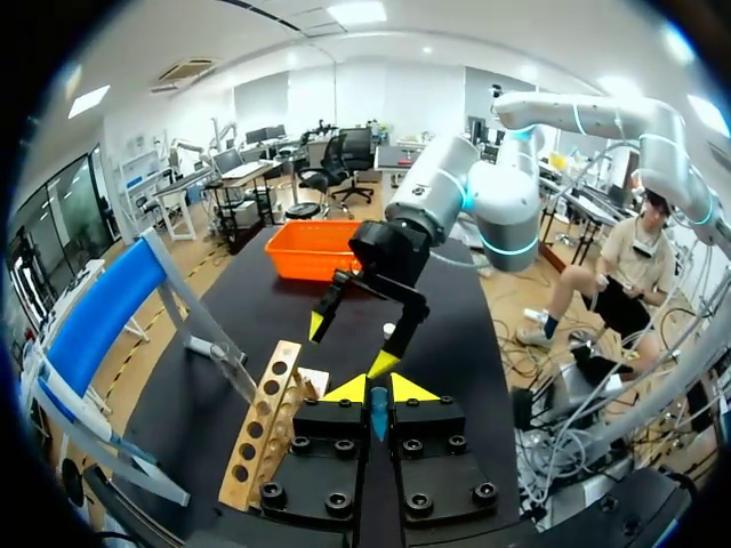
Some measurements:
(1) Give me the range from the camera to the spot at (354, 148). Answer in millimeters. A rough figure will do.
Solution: 2832 mm
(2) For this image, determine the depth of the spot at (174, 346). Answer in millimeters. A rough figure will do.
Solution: 381 mm
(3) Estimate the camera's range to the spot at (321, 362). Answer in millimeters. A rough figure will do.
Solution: 392 mm
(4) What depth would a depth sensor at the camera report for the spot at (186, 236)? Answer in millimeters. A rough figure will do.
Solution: 2363 mm
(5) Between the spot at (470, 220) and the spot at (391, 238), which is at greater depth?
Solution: The spot at (470, 220)
